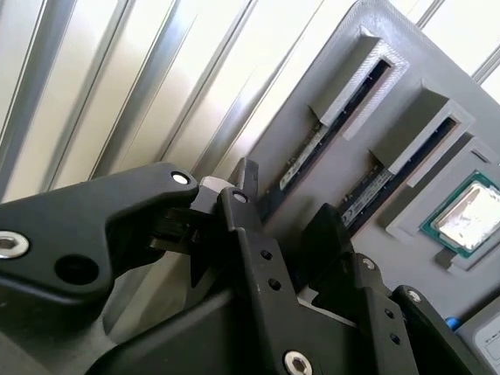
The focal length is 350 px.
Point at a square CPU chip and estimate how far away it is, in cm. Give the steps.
Pixel: (477, 209)
Edge pixels: (444, 244), (498, 190)
Apparent size = sqrt((498 - 444)^2 + (244 - 190)^2) = 76 px
Real size: about 3.6 cm
Depth = focal length * real size / apparent size = 350 * 3.6 / 76 = 16.6 cm
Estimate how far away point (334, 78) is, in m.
0.141
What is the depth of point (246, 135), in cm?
16.0
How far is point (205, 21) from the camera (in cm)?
13.7
